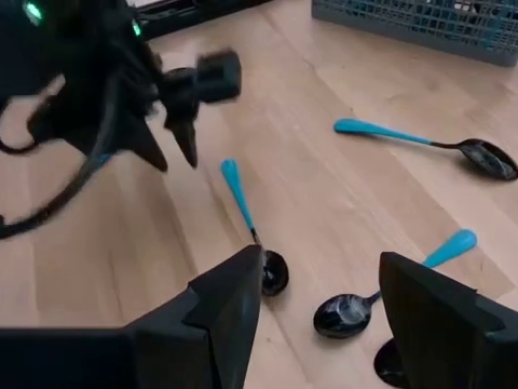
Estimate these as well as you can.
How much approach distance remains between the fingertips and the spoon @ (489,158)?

25.1 cm forward.

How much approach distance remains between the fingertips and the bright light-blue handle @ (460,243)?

18.4 cm forward.

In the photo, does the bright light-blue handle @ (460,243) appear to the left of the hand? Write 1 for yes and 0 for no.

0

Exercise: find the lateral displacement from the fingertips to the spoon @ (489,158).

Just about 19.0 cm right.

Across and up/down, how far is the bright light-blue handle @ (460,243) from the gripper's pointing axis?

Go 14.1 cm right and 9.4 cm down.

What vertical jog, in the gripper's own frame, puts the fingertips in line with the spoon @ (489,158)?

Go 3.3 cm down.

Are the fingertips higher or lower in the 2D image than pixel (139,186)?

In the 2D image, the fingertips appear lower than pixel (139,186).

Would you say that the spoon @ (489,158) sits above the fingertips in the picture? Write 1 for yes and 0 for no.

1.

